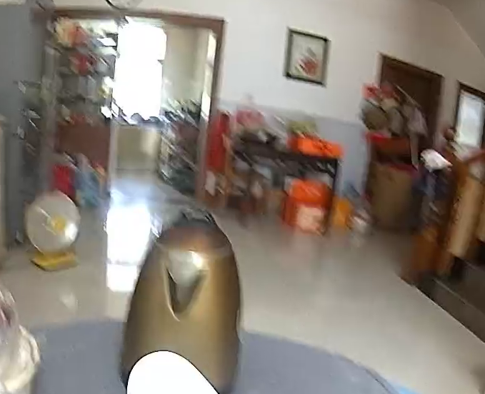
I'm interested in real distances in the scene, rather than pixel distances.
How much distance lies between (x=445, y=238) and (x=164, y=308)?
9.047 ft

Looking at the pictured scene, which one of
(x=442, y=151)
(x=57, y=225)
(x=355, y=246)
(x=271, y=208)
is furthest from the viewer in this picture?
(x=271, y=208)

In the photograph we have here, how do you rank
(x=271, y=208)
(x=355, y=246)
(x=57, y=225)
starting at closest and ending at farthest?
(x=57, y=225), (x=355, y=246), (x=271, y=208)

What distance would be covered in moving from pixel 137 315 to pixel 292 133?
3821mm

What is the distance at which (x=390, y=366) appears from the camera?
174.0cm

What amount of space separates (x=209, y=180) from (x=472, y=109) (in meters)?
3.354

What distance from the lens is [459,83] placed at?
469.0 cm

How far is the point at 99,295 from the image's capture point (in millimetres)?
2014

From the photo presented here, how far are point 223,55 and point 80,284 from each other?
2.863 metres

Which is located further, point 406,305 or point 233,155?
point 233,155

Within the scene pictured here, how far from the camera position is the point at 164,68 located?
4.288m

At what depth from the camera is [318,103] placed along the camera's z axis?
4.443 meters

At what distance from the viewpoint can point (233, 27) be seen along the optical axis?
4138mm

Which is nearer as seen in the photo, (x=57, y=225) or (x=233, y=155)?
(x=57, y=225)

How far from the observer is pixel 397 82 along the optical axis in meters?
4.557

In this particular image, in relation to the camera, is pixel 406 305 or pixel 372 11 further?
pixel 372 11

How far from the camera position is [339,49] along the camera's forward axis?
4.365 metres

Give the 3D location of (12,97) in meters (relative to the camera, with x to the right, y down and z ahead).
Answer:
(-1.328, -0.661, 2.336)

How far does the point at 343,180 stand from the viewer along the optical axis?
15.165 feet

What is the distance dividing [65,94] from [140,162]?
42.81 inches

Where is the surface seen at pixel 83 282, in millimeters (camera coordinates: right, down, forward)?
(-822, 427, 2134)

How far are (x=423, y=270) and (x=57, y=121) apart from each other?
3.262m

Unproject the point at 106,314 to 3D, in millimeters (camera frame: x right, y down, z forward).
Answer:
(-603, 514, 1835)
